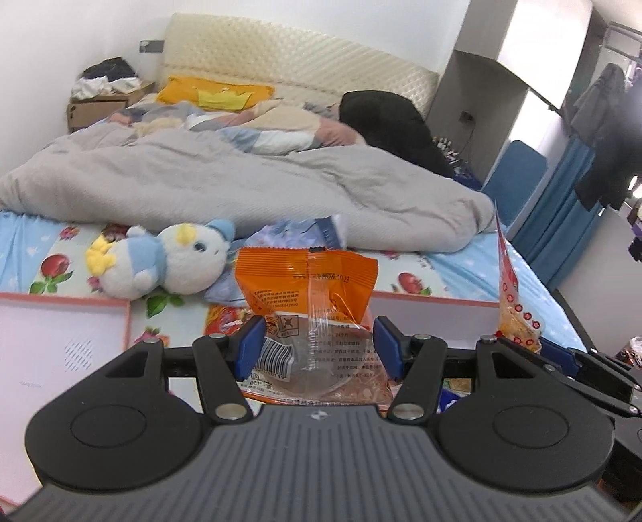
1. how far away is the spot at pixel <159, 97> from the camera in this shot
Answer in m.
1.239 m.
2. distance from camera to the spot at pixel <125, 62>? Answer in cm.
135.5 cm.
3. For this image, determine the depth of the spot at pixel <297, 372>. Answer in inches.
5.3 in.
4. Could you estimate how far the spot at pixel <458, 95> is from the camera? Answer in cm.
182.1 cm.
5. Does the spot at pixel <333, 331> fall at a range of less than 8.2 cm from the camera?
No.
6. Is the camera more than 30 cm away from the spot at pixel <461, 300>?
Yes.
